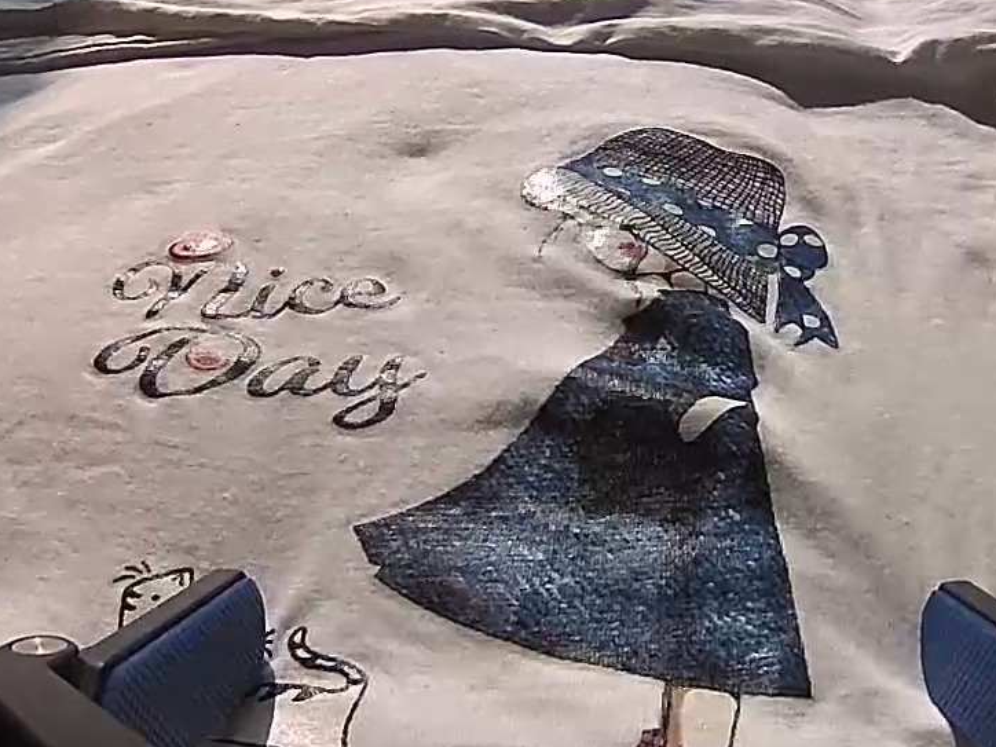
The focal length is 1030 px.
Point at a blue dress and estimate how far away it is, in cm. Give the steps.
Position in the image: (618, 541)
Opposite edges: (370, 559), (767, 489)
Size in pixels = √((767 − 370)² + (559 − 489)²) = 403 px
Actual size ≈ 6.7 cm
Distance from the camera = focal length × actual size ÷ size in pixels = 1030 × 6.7 ÷ 403 = 17.1 cm
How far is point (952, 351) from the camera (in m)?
0.202
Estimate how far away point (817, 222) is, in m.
0.237
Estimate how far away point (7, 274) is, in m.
0.216
